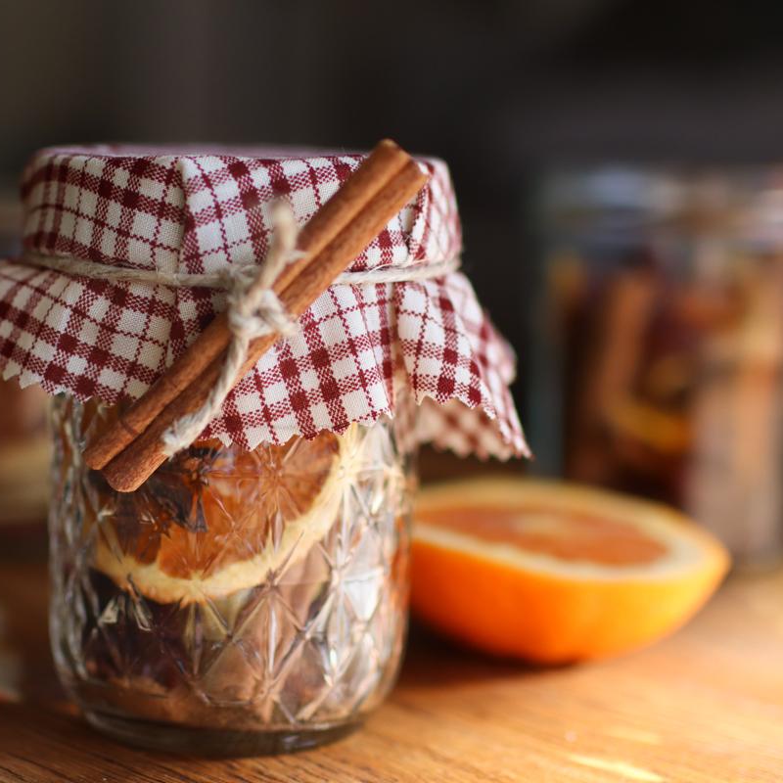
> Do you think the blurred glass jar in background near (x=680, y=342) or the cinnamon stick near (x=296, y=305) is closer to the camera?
It looks like the cinnamon stick is nearer.
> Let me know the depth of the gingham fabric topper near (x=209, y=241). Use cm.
About 33.7 cm from the camera.
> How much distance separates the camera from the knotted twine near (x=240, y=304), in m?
0.324 m from the camera.
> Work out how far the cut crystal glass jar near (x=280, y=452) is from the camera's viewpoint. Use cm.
Its depth is about 35.6 cm.
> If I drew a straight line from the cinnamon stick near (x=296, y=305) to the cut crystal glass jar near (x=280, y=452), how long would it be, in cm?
Approximately 3.5 cm.
